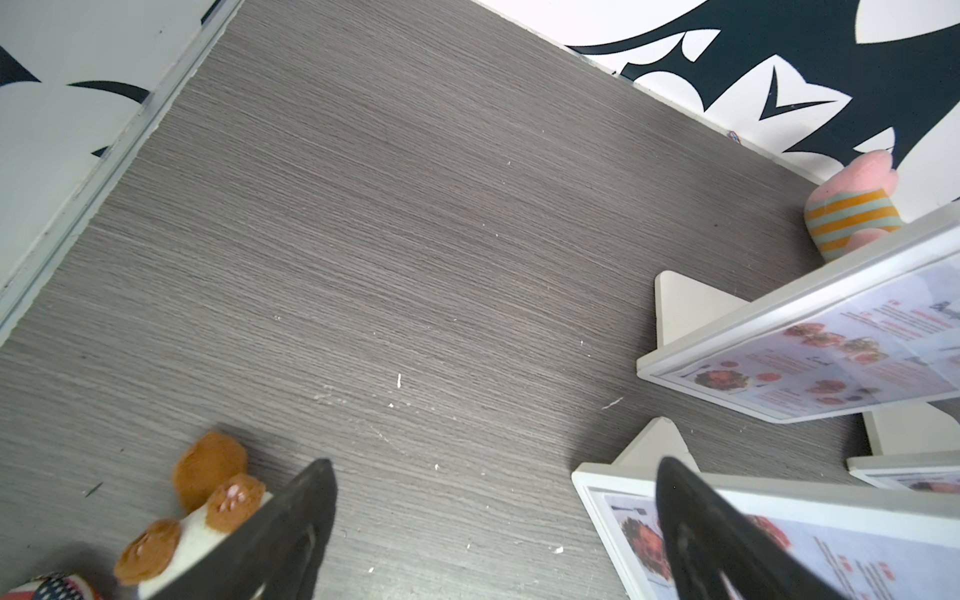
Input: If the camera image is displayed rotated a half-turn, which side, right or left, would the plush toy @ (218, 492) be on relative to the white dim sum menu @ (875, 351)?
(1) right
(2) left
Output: (1)
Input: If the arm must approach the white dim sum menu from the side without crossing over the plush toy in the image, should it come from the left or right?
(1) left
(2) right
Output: (2)
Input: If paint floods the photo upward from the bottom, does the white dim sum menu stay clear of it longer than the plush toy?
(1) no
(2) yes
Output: (2)
